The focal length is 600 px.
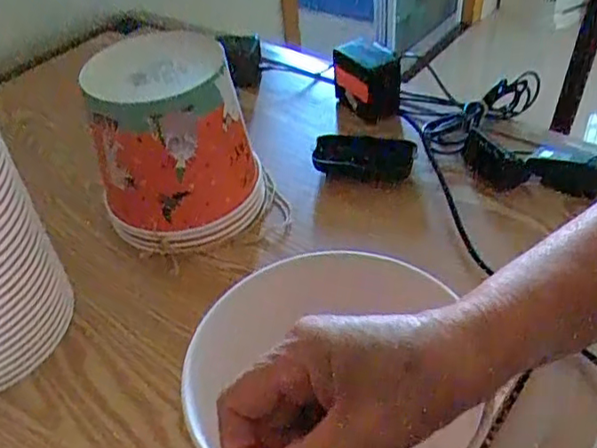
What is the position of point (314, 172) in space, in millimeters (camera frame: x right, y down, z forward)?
(17, -54, 641)

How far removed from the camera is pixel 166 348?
1.649 ft

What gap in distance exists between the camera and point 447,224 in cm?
58.2

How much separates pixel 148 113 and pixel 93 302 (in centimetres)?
17.9

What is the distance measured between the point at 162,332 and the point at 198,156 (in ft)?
0.51

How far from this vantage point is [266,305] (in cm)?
36.9

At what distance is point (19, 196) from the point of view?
48.2 centimetres

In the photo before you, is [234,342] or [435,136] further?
[435,136]

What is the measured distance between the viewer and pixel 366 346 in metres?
0.26

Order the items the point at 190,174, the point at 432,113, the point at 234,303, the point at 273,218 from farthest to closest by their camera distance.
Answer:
the point at 432,113 > the point at 273,218 > the point at 190,174 > the point at 234,303

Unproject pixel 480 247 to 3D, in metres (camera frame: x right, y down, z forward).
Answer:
(0.174, 0.023, 0.578)

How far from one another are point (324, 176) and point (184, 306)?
0.20m

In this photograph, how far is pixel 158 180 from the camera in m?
0.54

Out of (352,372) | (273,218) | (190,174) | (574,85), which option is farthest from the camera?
(574,85)

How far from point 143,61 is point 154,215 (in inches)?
5.54

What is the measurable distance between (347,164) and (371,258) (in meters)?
0.27

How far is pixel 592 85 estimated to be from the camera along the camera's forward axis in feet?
3.80

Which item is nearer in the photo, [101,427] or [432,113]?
[101,427]

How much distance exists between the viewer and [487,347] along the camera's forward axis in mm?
261

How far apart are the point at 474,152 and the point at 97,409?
0.43 metres

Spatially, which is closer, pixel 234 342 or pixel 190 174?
pixel 234 342

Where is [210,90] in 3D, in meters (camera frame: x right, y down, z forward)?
(-0.075, -0.115, 0.520)

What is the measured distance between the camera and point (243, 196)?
582 mm
